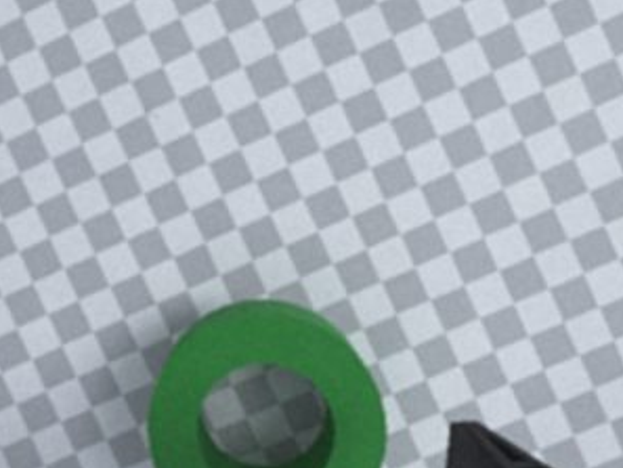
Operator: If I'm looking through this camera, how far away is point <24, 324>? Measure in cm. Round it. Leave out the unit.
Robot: 19
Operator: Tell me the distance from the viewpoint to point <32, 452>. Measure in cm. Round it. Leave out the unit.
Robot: 19
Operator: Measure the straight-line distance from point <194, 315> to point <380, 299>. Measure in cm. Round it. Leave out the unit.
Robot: 5
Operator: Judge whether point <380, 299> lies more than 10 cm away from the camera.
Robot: yes
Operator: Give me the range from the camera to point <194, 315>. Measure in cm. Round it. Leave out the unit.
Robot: 19
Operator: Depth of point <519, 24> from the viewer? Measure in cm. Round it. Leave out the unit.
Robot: 19
